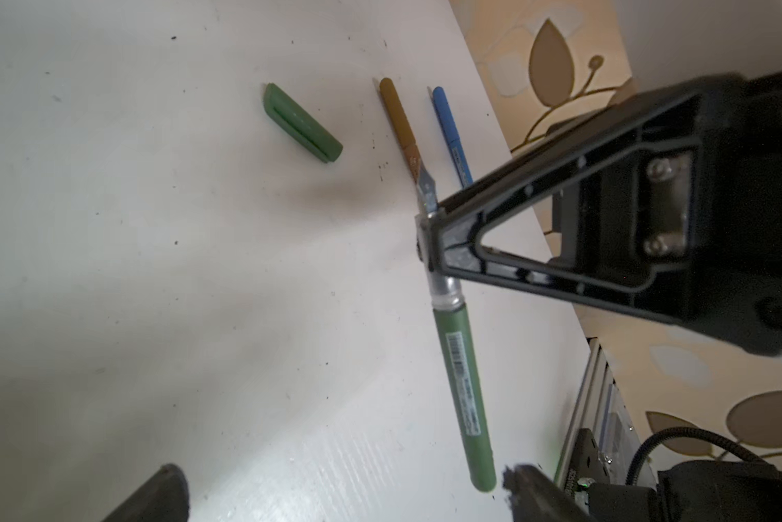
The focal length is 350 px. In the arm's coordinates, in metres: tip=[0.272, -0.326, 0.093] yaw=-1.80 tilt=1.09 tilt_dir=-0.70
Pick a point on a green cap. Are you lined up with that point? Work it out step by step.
Green cap: at (301, 124)
Where the gripper would land, going straight down: (227, 478)
Error right in the image ≈ 0.012 m
Error up in the image ≈ 0.188 m
Image right, in the arm's axes = (cos(yaw), sin(yaw)) = (cos(-1.80), sin(-1.80)) = (-0.227, -0.974)
Image up, in the arm's axes = (-sin(yaw), cos(yaw)) = (0.974, -0.227)
Move = error right × image right + error up × image up = 0.012 × (-0.227, -0.974) + 0.188 × (0.974, -0.227) = (0.180, -0.054) m
Goal = tip + move = (0.272, -0.326) + (0.180, -0.054) = (0.452, -0.380) m
Distance to move = √(0.180² + (-0.054)²) = 0.188 m
Lined up (within 0.02 m)? 0.188 ≥ 0.02, so no
